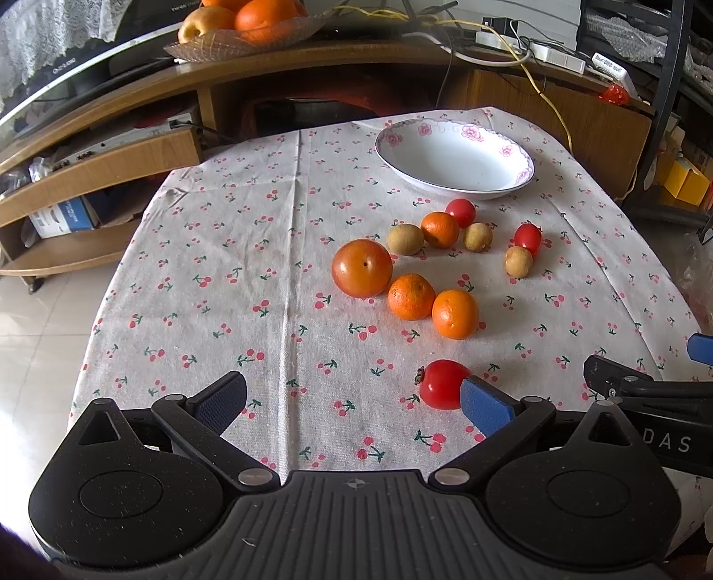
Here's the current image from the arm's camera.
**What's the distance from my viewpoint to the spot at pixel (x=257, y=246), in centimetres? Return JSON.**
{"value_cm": 28.3}

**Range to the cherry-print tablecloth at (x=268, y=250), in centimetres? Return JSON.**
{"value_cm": 27.9}

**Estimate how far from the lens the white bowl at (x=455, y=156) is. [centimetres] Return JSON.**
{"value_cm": 36.7}

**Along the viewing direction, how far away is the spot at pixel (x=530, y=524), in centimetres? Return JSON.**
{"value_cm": 4.2}

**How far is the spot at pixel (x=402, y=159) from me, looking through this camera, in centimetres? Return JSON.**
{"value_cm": 35.5}

